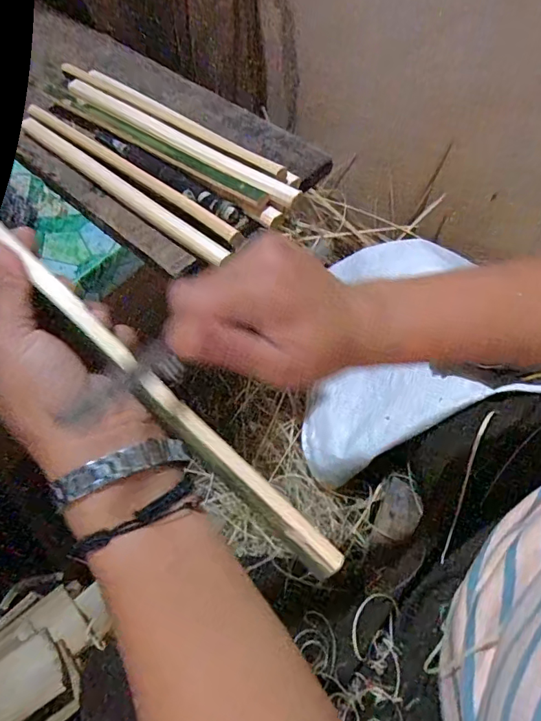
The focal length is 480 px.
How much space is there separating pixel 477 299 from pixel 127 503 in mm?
235

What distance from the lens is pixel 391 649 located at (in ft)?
1.259

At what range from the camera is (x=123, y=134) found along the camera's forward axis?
1.655ft

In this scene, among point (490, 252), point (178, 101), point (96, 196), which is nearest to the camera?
point (96, 196)

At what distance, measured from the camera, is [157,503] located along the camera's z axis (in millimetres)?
232

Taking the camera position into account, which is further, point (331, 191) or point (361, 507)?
point (331, 191)

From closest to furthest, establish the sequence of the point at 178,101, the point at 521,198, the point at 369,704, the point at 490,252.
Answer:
the point at 369,704 < the point at 178,101 < the point at 521,198 < the point at 490,252

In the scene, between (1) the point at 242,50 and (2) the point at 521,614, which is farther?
(1) the point at 242,50

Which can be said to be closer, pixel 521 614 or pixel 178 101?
pixel 521 614

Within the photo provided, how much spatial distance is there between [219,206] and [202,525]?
30.3cm

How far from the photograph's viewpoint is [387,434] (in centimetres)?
57.5

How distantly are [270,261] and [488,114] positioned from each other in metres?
0.625

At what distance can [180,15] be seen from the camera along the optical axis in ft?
2.270

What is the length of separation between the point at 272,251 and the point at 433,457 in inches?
15.16

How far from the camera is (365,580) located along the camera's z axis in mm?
542

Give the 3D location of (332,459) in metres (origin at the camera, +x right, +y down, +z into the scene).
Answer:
(0.080, 0.129, 0.625)

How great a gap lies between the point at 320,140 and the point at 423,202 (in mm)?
208

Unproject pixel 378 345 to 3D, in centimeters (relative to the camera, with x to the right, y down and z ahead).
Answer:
(6.0, -0.8, 27.0)

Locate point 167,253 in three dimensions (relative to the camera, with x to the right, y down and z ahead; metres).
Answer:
(-0.092, -0.096, 0.432)

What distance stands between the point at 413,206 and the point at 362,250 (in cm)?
16.0

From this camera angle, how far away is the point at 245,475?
239mm

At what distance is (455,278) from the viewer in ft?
0.994

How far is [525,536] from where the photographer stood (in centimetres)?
28.8
